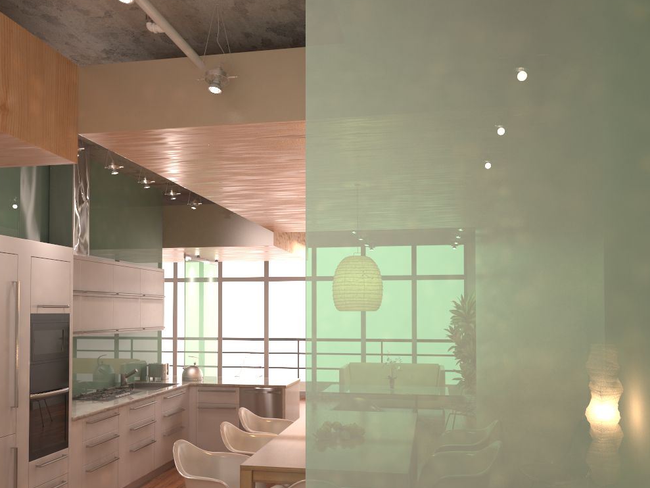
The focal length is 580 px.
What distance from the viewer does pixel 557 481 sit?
5.95ft

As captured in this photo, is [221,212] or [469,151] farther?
[221,212]

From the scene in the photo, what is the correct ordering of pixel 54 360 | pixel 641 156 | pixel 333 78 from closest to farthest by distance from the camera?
pixel 641 156, pixel 333 78, pixel 54 360

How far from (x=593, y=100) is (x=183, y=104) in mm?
2220

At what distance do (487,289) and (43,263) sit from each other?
3.63 meters

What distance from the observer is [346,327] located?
200 centimetres

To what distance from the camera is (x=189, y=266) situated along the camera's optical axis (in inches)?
348

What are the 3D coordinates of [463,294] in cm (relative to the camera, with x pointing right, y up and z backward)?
(46, -17, -194)

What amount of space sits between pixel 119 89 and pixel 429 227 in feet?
7.48

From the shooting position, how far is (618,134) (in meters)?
1.91

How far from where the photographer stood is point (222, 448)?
6.70 metres

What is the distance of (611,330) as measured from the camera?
184 centimetres

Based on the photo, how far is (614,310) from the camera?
185 centimetres

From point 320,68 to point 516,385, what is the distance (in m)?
1.28

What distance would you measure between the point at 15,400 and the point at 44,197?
225cm

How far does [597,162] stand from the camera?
1912mm

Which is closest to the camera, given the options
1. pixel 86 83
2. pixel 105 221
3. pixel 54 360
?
pixel 86 83

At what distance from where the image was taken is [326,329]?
6.58 ft

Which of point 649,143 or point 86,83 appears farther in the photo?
point 86,83

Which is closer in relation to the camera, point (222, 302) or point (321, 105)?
point (321, 105)

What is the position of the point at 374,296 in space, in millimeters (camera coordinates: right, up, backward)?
(172, -183, -1990)

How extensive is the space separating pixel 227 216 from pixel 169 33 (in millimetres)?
4881

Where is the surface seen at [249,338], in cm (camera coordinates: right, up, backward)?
(-159, -198, -1206)
